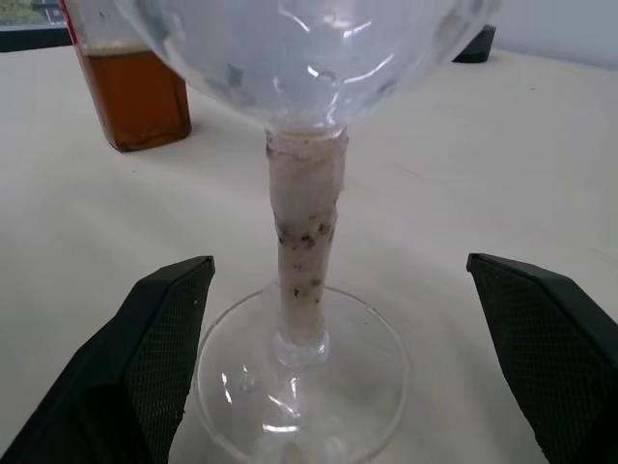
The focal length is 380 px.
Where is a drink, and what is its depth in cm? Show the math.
Pixel: (138, 94)
Edges: (124, 46), (157, 145)
Apparent size = √((157 - 124)² + (145 - 46)²) = 104 px
Physical size ≈ 6.7 cm
Depth = focal length × physical size / apparent size = 380 × 6.7 / 104 = 24.5 cm
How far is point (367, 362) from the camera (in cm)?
12.6
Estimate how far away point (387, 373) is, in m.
0.12
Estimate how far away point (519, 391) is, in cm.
7.8
